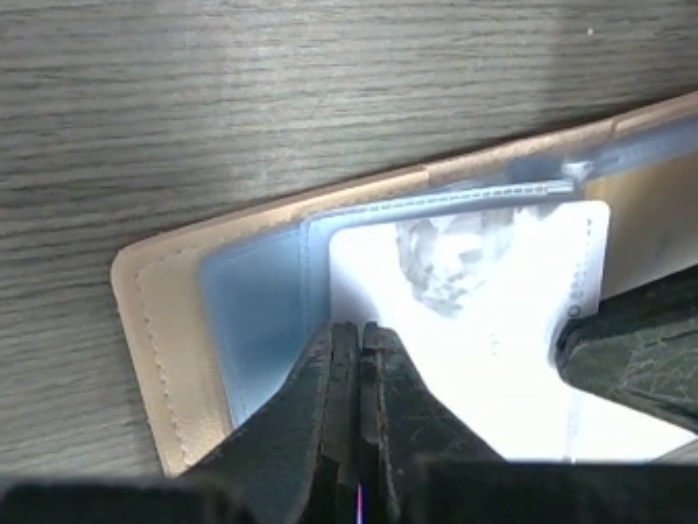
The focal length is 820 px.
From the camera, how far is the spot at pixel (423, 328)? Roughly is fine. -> 16 centimetres
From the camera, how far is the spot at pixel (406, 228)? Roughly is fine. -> 15 centimetres
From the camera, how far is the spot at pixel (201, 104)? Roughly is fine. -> 13 centimetres
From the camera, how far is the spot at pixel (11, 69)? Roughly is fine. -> 11 centimetres
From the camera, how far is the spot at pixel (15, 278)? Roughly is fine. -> 12 centimetres
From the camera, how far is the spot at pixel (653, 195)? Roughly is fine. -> 18 centimetres
